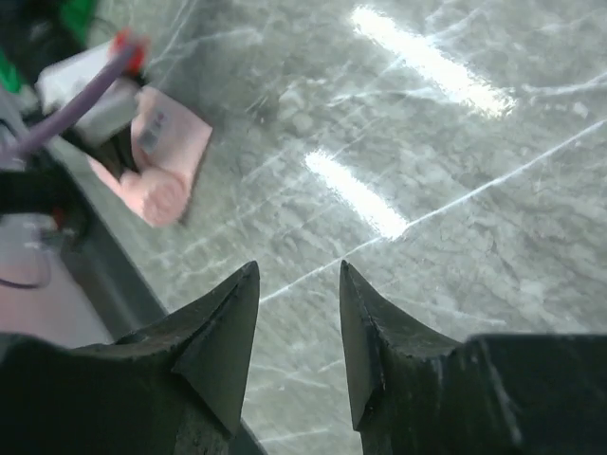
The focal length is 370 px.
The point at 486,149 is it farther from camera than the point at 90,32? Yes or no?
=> No
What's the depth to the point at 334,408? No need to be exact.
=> 318 mm
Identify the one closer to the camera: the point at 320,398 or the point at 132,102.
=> The point at 132,102
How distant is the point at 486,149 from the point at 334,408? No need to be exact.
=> 239 mm
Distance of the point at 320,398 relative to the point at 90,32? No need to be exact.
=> 510 mm
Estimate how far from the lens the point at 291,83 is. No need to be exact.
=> 310 mm
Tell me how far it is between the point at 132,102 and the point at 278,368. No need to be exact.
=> 255 mm
